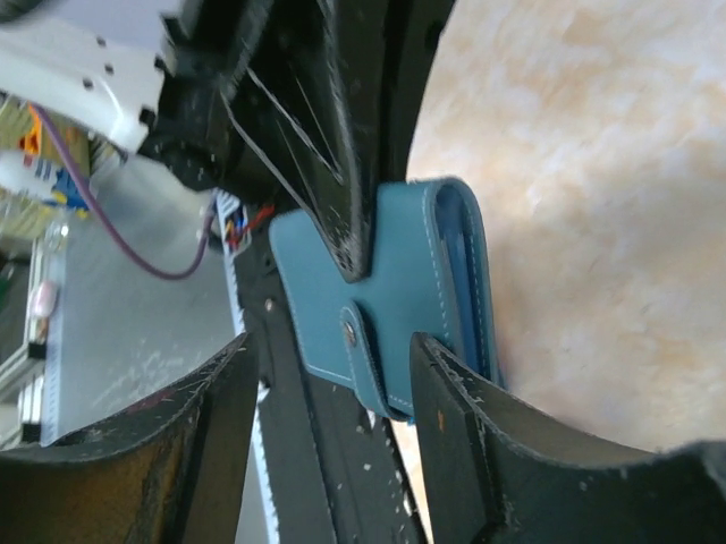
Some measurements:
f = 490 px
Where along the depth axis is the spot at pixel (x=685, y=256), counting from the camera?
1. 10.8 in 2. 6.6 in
1

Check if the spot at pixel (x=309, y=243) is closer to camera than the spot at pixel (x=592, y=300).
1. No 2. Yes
2

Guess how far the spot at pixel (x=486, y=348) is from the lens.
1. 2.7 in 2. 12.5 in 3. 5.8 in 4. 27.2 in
3

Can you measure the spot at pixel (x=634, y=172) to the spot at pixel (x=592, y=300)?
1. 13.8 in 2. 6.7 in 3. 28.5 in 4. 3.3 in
4

